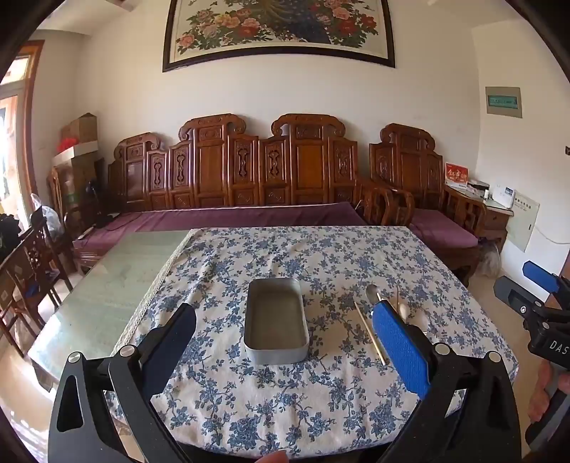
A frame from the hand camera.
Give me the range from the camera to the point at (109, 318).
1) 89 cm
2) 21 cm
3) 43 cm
3
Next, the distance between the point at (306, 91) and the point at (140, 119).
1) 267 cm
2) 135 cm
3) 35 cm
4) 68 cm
2
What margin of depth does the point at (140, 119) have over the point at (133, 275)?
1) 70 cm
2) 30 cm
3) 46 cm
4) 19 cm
1
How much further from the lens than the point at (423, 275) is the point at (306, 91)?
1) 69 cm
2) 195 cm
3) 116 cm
1
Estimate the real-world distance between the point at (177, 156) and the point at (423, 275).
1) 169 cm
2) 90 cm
1
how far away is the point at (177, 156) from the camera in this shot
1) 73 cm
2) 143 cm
2
